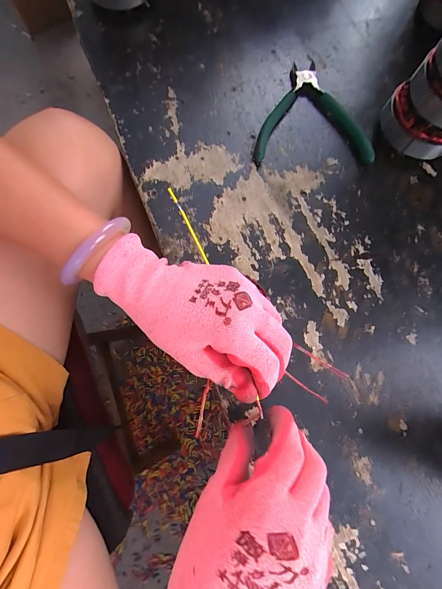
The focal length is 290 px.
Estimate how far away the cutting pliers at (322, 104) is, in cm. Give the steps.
Opposite edges: (252, 154), (375, 154)
Physical span across the view ≈ 14.4 cm
Apparent span = 375 − 252 = 123 px
Depth = focal length × physical span ÷ apparent span = 290 × 14.4 ÷ 123 = 34.0 cm
